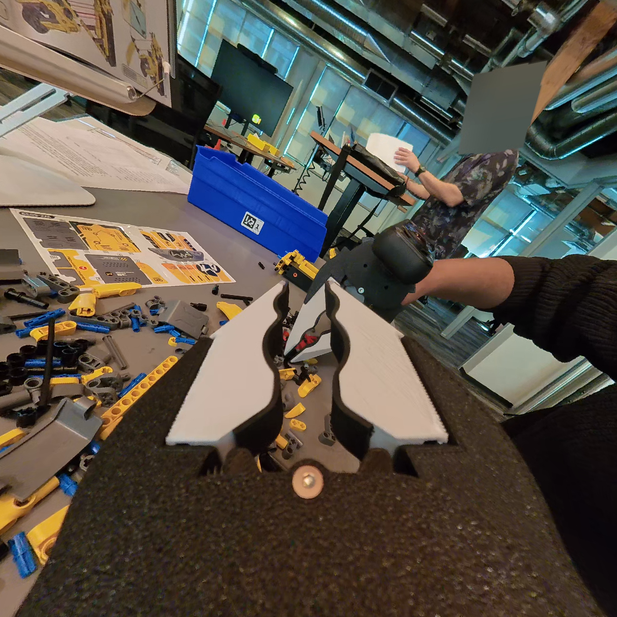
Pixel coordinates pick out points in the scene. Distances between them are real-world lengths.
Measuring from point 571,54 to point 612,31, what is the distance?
45.8 centimetres

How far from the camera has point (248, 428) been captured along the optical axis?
0.07m

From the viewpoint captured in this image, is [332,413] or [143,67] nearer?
[332,413]

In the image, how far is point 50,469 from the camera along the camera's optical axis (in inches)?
4.95

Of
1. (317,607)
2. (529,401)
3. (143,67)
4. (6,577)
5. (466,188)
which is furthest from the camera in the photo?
(529,401)

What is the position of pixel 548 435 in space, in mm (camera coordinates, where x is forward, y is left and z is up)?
(272, -246, -129)

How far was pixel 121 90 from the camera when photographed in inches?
10.83

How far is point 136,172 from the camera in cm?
50.2

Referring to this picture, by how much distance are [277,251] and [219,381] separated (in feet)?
1.68

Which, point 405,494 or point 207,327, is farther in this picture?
point 207,327

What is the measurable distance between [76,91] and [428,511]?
0.39m

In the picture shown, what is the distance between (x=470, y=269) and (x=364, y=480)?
0.37 metres

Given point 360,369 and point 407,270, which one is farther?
point 407,270

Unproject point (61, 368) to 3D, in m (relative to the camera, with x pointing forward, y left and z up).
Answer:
(0.167, 0.154, -0.037)

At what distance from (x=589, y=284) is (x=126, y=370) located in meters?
0.50

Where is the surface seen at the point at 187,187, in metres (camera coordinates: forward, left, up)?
(0.591, 0.264, 0.266)

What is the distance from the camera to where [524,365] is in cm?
270.6

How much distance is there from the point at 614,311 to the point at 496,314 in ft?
0.39

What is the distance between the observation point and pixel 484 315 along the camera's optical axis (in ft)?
16.02

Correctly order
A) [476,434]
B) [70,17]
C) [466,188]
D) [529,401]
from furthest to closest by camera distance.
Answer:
1. [529,401]
2. [466,188]
3. [70,17]
4. [476,434]

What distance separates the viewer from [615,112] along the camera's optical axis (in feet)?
8.15

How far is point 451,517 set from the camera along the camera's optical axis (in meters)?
0.05

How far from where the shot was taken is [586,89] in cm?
208.7
